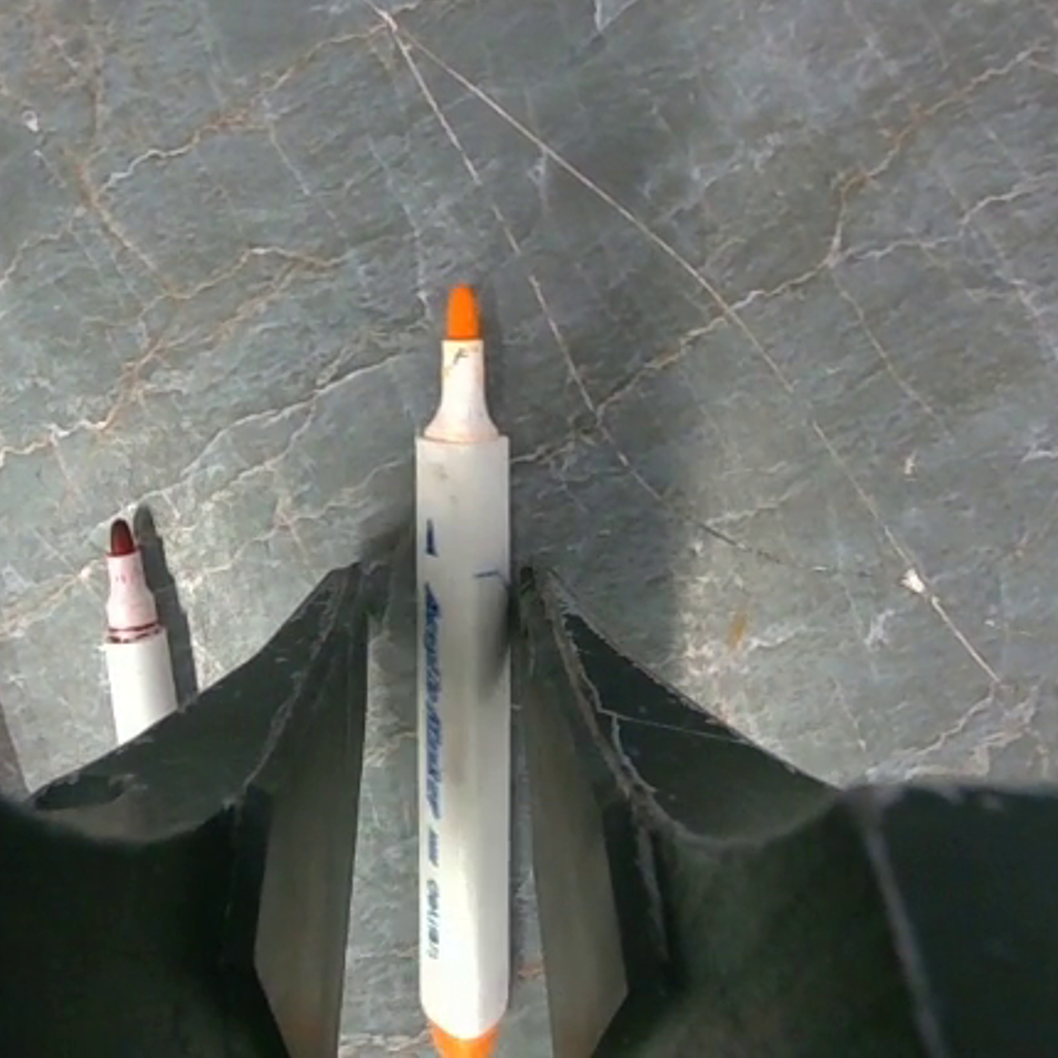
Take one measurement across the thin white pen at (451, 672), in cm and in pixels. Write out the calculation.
Actual size ≈ 1.2 cm
Endpoints: (418, 672), (506, 672)
Apparent size = 506 - 418 = 88 px
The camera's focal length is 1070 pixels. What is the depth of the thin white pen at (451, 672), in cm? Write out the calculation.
Depth = focal length * actual size / apparent size = 1070 * 1.2 / 88 = 14.6 cm
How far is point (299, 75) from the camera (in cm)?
14.4
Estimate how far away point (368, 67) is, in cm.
14.3
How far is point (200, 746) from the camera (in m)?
0.084
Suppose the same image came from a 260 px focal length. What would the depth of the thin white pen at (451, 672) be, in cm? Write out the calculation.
Depth = focal length * actual size / apparent size = 260 * 1.2 / 88 = 3.5 cm
